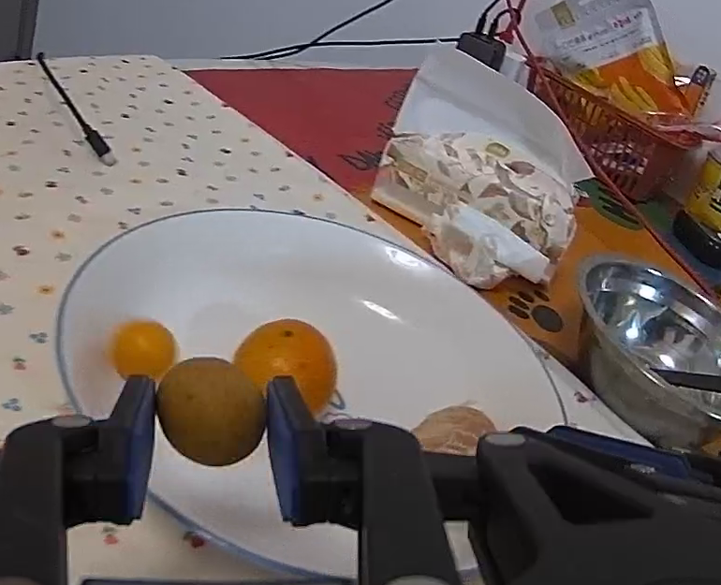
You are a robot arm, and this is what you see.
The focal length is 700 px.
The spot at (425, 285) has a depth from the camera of 35 centimeters.
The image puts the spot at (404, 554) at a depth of 7 centimeters.
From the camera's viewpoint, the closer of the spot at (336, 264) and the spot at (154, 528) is the spot at (154, 528).
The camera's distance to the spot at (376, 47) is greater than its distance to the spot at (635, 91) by 28 centimeters.
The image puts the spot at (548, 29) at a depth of 78 centimeters.
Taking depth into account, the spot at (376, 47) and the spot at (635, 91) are 43 centimeters apart.
